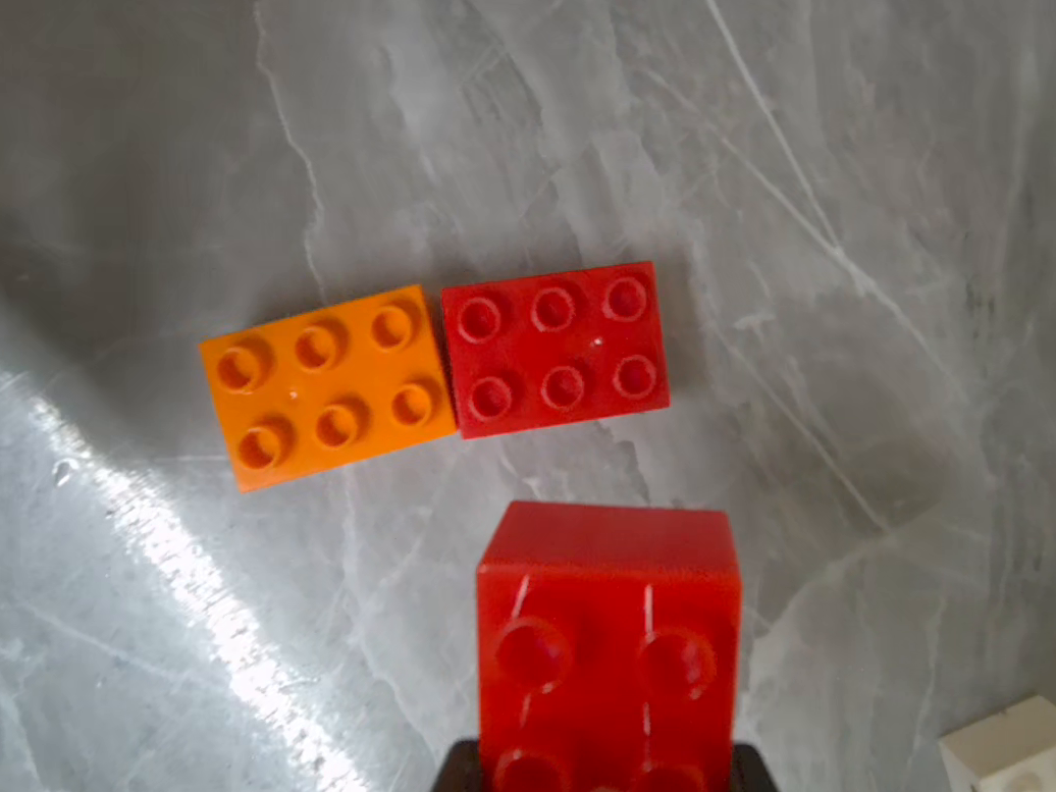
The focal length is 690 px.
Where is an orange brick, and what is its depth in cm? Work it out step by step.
Location: (326, 383)
Edges: (219, 418), (441, 357)
Span in pixels = √((441 − 219)² + (418 − 357)²) = 230 px
True span ≈ 4.8 cm
Distance = focal length × true span ÷ span in pixels = 690 × 4.8 ÷ 230 = 14.4 cm
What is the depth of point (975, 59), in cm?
18.2
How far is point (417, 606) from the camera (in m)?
0.172
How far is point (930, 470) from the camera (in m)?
0.186
